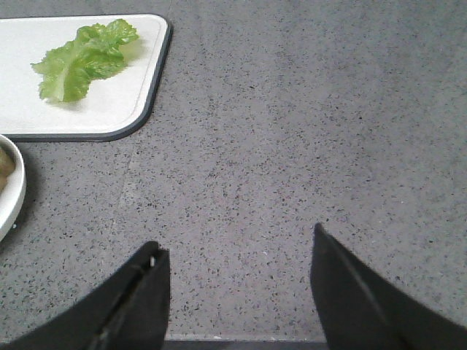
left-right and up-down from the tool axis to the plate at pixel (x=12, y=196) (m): 0.20 to the left / 0.07 down
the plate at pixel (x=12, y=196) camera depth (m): 0.33
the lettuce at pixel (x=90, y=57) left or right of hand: left
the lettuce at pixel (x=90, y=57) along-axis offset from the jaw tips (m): 0.36
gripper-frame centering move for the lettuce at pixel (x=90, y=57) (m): 0.18 to the left / 0.04 up
